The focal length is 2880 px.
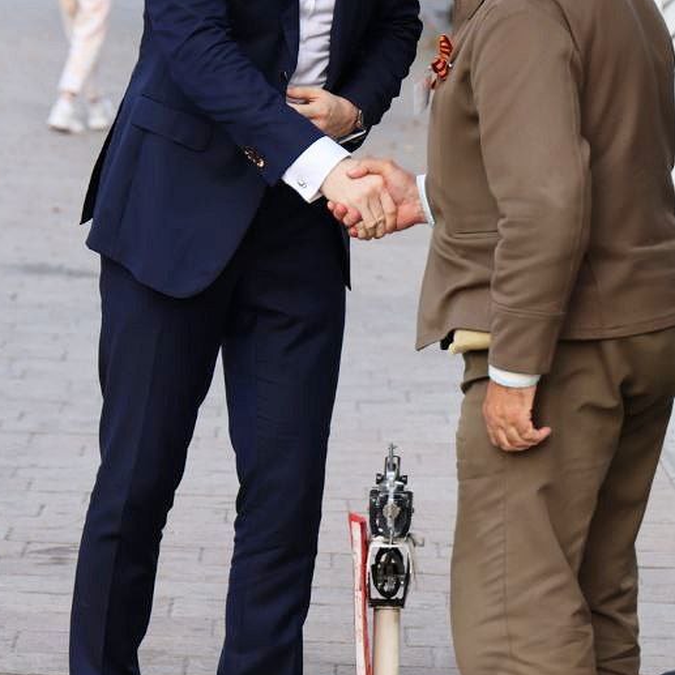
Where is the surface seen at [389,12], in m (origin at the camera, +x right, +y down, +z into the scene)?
(0.10, -0.61, 5.36)

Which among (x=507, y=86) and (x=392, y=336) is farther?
(x=392, y=336)

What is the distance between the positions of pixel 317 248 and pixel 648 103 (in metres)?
0.84

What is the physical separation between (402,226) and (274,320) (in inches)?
15.0

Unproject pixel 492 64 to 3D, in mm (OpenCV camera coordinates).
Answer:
(243, -427, 4494)

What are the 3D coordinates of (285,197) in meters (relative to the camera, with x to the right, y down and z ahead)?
(-0.09, -0.25, 5.18)

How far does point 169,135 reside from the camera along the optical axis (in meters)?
5.17

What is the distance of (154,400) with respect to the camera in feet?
17.2

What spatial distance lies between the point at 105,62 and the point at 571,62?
1721 centimetres

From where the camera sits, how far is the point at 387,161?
16.4ft

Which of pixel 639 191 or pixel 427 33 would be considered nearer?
pixel 639 191

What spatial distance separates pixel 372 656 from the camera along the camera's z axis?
4.86 m

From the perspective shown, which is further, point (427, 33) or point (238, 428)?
point (427, 33)

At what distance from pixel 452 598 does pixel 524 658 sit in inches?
6.9

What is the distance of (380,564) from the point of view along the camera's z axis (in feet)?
15.6

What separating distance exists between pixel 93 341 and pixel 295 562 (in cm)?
514

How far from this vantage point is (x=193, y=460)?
28.1ft

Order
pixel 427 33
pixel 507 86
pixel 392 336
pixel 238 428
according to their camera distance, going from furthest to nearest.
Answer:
1. pixel 427 33
2. pixel 392 336
3. pixel 238 428
4. pixel 507 86

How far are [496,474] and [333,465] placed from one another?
375 cm

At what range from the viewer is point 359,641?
4828mm

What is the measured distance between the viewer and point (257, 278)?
17.1 feet

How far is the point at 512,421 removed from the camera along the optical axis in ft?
14.9

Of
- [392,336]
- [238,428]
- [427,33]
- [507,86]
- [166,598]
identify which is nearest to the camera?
[507,86]
